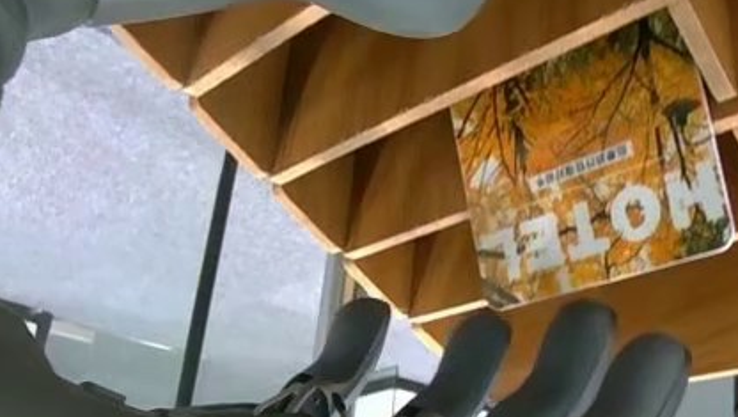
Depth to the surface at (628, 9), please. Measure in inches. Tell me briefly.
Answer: The depth is 4.5 inches.
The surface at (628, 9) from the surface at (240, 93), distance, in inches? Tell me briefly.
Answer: Somewhere around 3.5 inches.
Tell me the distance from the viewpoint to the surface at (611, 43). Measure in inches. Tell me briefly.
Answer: Looks like 5.4 inches.
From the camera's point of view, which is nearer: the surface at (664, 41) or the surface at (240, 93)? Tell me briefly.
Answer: It's the surface at (664, 41).
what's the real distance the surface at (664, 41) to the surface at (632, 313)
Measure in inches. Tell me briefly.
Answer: Close to 2.9 inches.
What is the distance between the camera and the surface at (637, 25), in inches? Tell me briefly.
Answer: 5.2 inches or so.
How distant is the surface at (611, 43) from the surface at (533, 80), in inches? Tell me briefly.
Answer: 0.7 inches or so.
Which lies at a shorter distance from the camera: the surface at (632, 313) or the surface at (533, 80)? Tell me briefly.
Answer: Closer: the surface at (533, 80)
